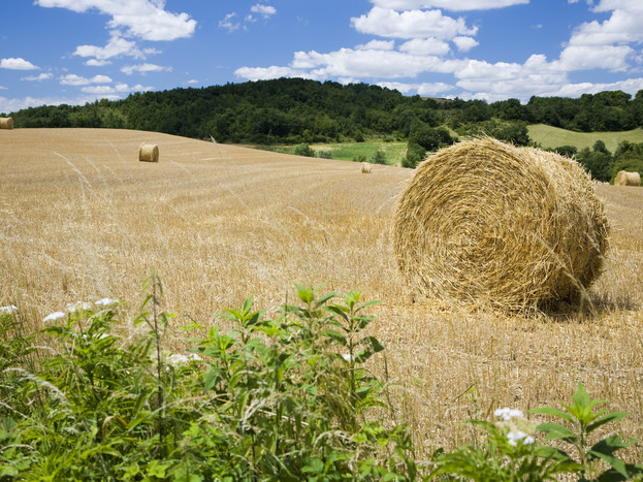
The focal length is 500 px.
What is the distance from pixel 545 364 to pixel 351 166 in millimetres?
30910

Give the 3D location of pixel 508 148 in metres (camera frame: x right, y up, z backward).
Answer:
(2.14, 1.06, -5.71)

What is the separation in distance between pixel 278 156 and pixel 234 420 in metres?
38.3

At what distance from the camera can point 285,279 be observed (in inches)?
217

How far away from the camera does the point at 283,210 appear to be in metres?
12.3

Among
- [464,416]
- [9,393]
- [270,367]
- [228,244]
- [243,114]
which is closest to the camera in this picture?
[270,367]

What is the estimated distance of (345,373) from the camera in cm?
212

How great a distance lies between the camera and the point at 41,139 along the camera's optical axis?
36285 mm

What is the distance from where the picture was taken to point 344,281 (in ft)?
17.8

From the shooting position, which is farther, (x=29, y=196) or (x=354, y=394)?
(x=29, y=196)

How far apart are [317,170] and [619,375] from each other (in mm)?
24159

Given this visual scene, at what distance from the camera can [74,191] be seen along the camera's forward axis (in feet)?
48.5

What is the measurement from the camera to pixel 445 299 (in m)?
6.00

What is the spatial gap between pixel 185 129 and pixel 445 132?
28733 millimetres

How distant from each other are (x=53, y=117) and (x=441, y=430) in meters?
65.7

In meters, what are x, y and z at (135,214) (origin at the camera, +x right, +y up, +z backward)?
(-4.25, 0.62, -11.30)

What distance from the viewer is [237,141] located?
56.6 m

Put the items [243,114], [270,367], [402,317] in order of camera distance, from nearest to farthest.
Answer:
[270,367], [402,317], [243,114]

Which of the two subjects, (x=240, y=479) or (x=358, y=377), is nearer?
(x=240, y=479)

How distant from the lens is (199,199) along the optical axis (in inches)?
567

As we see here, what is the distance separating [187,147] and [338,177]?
20.5 metres

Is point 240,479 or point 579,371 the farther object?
point 579,371

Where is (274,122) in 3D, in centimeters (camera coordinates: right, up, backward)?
(-575, 1438, -6002)
